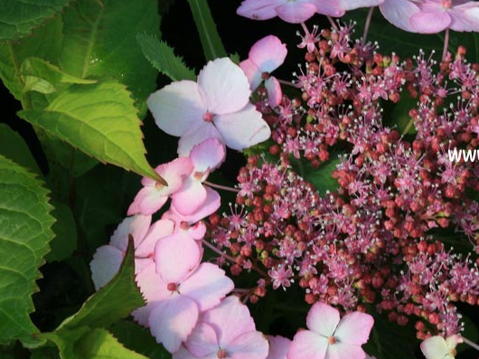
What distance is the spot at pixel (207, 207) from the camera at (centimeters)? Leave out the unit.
40.0
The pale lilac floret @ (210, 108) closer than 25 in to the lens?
Yes.
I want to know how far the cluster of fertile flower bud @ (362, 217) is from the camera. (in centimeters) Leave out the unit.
39.9
